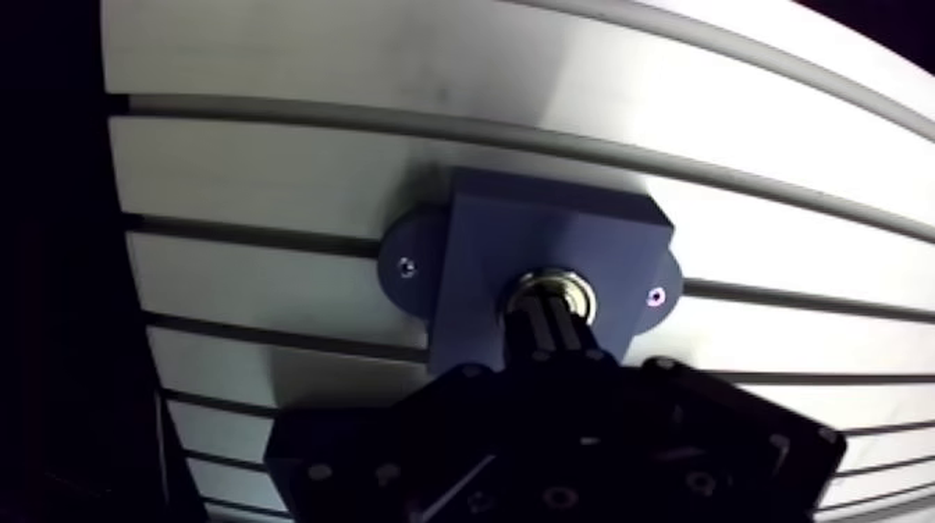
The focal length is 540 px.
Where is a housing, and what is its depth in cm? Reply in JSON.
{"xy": [544, 237], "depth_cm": 16.8}
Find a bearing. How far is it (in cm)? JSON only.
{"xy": [555, 281], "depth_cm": 17.3}
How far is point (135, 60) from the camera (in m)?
0.156
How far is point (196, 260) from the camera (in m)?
0.201
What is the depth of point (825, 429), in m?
0.096
